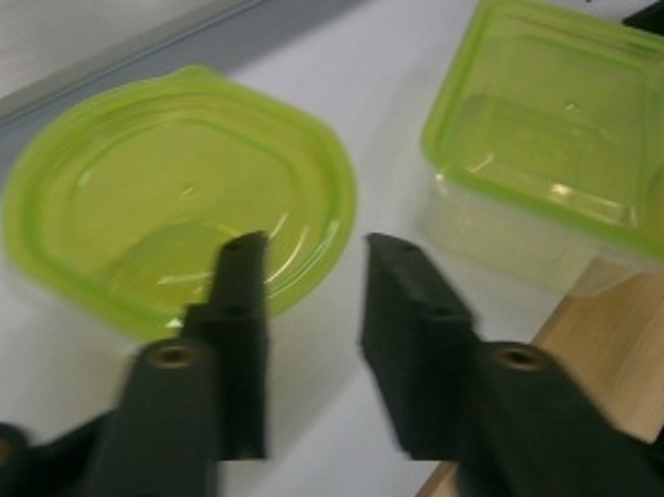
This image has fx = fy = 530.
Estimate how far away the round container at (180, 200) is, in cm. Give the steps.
Physical span ≈ 10.4 cm
Opposite edges: (51, 124), (316, 285)
Apparent span = √((316 − 51)² + (285 − 124)²) = 310 px
Depth = focal length × physical span / apparent span = 530 × 10.4 / 310 = 17.8 cm
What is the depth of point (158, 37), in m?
0.291
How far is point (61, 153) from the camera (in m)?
0.177
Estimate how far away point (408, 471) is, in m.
0.183
